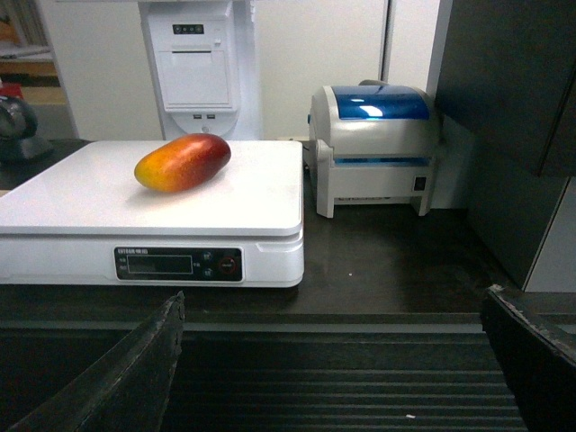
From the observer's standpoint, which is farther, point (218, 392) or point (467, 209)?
point (467, 209)

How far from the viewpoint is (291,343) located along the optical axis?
1.319 feet

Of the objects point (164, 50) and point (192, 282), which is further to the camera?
point (164, 50)

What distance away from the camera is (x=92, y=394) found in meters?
0.067

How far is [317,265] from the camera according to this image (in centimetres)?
45.5

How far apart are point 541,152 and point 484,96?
0.374 feet

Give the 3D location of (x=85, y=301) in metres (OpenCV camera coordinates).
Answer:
(-0.227, 0.084, 0.396)

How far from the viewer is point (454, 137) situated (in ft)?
1.665

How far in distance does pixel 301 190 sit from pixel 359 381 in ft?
0.772

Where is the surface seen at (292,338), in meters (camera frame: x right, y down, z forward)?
(-0.003, 0.126, 0.400)

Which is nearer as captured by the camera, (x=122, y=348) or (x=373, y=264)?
(x=122, y=348)

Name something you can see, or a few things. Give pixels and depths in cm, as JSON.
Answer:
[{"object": "dark red mango", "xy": [182, 162], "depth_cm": 40.7}, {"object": "scale", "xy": [109, 202], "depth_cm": 40.9}]

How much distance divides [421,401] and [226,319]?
260 millimetres

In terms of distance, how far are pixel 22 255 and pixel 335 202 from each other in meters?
0.403

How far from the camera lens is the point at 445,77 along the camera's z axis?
0.471m

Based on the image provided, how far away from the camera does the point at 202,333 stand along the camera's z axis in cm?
39.4

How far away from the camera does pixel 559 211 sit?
1.137ft

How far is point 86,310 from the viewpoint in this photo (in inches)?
15.12
